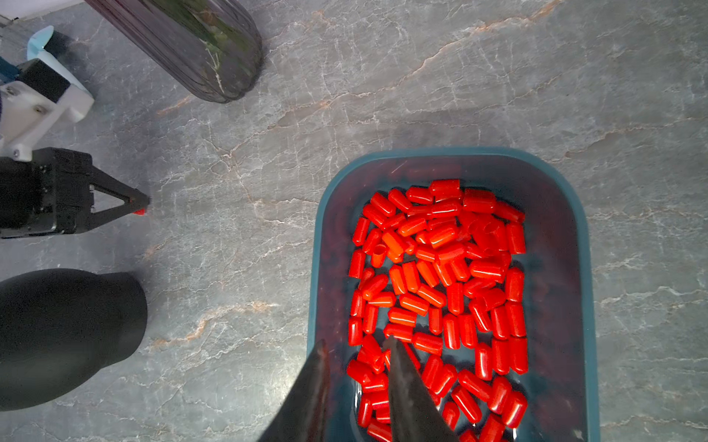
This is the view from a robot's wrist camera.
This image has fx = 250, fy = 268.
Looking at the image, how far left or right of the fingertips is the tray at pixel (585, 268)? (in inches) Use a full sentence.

The lateral move that lines the hand up with the tray at pixel (585, 268) is 4.9 in right.

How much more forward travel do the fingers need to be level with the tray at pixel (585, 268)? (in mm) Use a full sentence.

Counting only the direction the gripper points, the tray at pixel (585, 268) is ahead of the jaw tips by 48 mm.

